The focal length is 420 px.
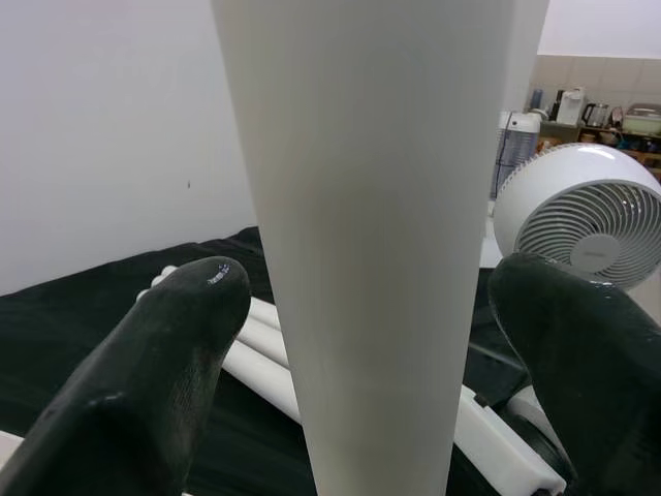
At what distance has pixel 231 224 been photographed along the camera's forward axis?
0.787m

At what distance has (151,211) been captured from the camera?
63.5cm

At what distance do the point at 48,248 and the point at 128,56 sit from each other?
0.888 ft

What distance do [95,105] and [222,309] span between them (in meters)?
0.564

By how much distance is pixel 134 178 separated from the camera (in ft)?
1.952

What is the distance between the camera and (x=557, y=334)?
0.076m

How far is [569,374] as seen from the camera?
0.237 feet

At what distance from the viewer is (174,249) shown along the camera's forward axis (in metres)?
0.687

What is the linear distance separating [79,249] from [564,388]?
61.3 cm

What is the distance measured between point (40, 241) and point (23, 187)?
0.069 metres

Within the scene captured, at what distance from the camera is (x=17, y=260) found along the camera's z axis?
0.488 metres

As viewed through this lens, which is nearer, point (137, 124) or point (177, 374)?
point (177, 374)

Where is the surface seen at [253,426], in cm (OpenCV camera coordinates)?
(-8.1, 16.7, 38.7)

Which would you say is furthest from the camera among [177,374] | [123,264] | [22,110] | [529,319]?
[123,264]

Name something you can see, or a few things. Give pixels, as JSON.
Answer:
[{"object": "leg", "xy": [382, 207]}, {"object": "white fan", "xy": [577, 207]}]

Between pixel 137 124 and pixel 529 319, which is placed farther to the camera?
pixel 137 124

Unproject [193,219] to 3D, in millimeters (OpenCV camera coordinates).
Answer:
(-251, -48, 711)

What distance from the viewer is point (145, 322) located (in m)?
0.065
